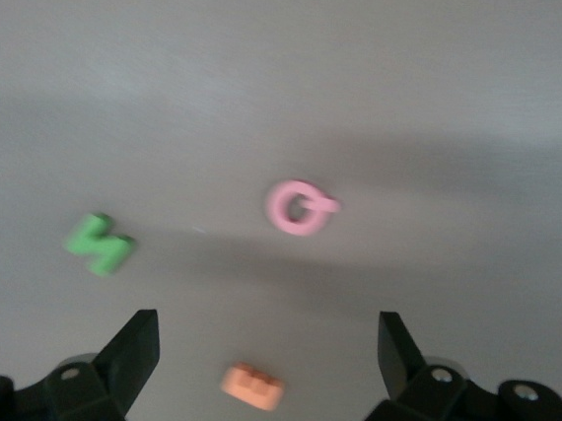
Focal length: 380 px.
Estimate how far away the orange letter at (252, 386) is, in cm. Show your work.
Real size ~ 2.2 cm
Endpoints: (245, 401), (260, 371)
Size in the image = sqrt((260 - 245)**2 + (401 - 371)**2) = 34 px
Depth = focal length * real size / size in the image = 380 * 2.2 / 34 = 24.6 cm
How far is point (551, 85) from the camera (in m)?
0.21
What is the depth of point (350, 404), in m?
0.26
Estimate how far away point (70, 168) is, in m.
0.24
